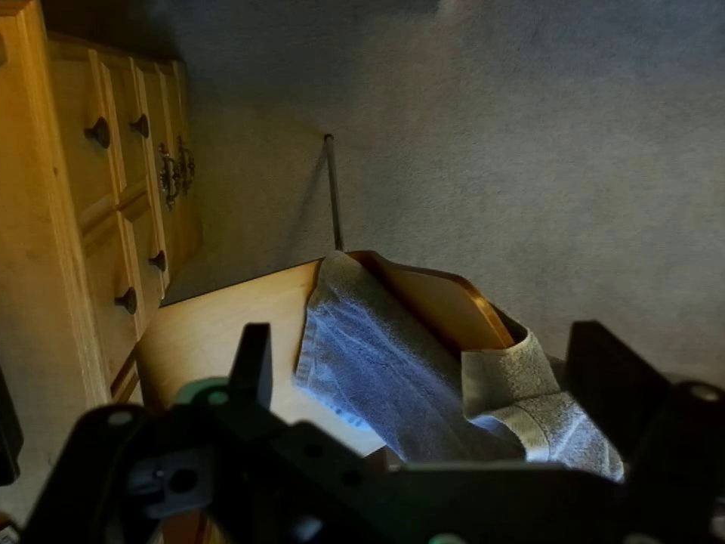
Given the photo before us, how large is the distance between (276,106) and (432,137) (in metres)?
0.337

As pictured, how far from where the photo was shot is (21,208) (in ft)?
1.552

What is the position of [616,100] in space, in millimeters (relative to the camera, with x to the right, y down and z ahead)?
(537, -364, 1228)

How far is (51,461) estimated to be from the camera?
55.1 cm

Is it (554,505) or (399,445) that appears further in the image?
(399,445)

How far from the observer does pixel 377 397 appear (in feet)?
2.735

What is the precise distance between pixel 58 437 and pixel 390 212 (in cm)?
84.9

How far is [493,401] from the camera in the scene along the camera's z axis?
0.535 m

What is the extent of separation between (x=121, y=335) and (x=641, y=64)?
1.159 m

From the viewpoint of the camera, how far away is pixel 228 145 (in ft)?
3.801

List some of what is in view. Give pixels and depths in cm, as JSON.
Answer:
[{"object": "seat", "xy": [224, 326], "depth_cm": 88.6}, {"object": "grey towel", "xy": [390, 371], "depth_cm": 77.5}]

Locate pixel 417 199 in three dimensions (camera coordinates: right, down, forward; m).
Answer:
(0.119, -0.161, 1.242)

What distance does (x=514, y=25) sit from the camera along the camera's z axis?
1.157m

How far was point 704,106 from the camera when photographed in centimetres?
125.3

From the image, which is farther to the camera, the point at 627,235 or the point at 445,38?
the point at 627,235

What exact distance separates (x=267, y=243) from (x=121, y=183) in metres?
0.595

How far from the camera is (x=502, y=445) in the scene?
21.70 inches

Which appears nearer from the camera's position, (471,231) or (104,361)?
(104,361)
